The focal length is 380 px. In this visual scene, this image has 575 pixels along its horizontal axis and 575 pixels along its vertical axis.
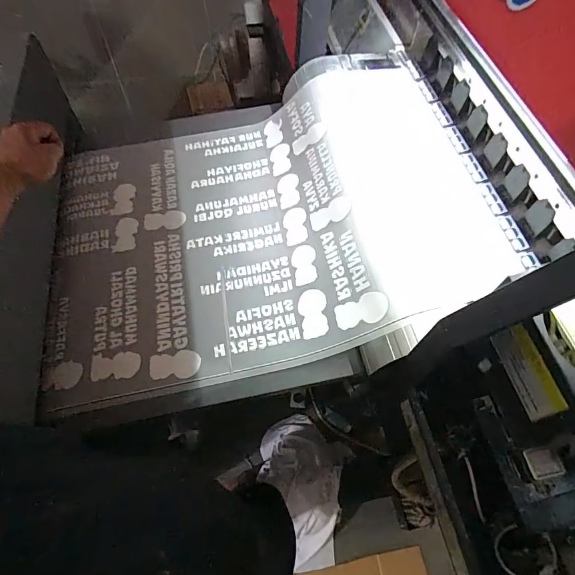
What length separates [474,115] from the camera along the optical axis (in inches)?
27.87

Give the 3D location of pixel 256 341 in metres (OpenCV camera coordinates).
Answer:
(-0.052, 0.092, 0.630)

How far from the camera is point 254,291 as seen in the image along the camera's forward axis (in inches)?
26.98

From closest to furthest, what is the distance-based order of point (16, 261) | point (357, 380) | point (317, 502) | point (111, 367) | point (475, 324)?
point (475, 324) → point (111, 367) → point (16, 261) → point (317, 502) → point (357, 380)

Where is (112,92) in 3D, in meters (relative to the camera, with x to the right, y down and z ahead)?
(-0.602, -0.666, 1.375)

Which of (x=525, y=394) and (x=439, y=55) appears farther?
(x=439, y=55)

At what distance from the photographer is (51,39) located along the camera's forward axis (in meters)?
1.24

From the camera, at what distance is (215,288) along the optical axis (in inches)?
27.28

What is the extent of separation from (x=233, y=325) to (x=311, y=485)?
31.23 inches

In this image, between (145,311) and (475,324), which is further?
(145,311)

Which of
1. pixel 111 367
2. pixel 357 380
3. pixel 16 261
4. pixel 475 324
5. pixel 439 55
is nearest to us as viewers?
pixel 475 324

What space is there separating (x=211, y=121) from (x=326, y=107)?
29.9 cm

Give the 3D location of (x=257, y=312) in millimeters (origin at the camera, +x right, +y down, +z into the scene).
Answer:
(-52, 45, 660)

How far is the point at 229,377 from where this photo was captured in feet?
1.98

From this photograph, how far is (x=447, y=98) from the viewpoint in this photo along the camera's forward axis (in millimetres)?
795

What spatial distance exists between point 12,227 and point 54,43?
815 millimetres

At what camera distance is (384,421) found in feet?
4.53

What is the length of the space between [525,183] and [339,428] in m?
1.06

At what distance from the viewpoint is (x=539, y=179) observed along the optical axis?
1.890 feet

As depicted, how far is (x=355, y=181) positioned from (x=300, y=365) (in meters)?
0.35

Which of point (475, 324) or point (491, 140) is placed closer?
point (475, 324)

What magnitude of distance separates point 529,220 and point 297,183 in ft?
1.37

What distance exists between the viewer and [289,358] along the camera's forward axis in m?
0.60
